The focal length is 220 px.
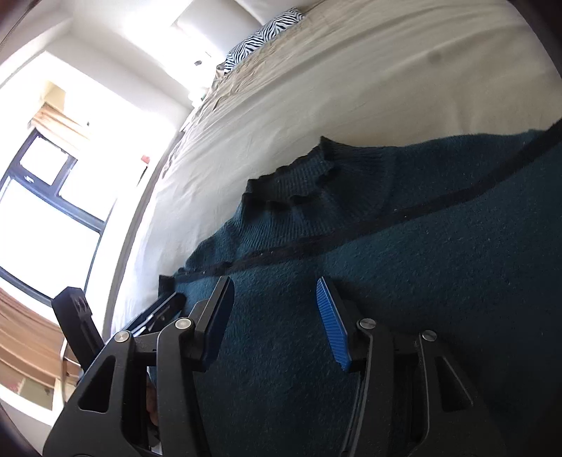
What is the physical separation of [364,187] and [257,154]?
0.158m

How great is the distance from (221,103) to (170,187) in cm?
33.8

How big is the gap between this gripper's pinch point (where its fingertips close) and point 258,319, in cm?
3.7

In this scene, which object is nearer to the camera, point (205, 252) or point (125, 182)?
point (205, 252)

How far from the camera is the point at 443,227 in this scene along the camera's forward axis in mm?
91

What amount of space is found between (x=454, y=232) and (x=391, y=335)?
6.6cm

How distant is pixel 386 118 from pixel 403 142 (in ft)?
0.114

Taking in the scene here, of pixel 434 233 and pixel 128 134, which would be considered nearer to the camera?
pixel 434 233

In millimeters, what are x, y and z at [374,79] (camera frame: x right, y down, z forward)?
(105, -157, 177)

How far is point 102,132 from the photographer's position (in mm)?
1673

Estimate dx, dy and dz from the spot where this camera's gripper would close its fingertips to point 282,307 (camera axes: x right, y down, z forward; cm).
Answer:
(0.2, 1.8, 0.9)

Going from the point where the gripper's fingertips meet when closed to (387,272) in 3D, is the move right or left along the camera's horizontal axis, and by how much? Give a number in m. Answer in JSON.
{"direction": "right", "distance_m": 0.058}

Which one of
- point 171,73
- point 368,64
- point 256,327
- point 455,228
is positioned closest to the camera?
point 455,228

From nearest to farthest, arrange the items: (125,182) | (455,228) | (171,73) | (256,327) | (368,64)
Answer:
1. (455,228)
2. (256,327)
3. (368,64)
4. (171,73)
5. (125,182)

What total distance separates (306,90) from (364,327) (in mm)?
298

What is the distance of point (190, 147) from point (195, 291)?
0.490m

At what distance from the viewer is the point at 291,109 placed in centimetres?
25.8

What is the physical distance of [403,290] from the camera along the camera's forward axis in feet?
0.306

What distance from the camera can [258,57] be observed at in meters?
0.741

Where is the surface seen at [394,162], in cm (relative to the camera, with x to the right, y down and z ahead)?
(7.9, -4.3, 12.6)

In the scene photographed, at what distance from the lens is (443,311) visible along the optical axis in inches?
2.91

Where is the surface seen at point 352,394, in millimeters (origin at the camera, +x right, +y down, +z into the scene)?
(38, 85, 81)

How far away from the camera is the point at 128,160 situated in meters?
2.028

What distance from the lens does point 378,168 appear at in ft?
0.444

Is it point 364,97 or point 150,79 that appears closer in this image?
point 364,97

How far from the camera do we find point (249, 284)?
0.165 m

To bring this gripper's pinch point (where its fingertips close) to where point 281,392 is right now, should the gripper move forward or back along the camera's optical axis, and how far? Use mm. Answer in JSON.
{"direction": "back", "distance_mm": 23}
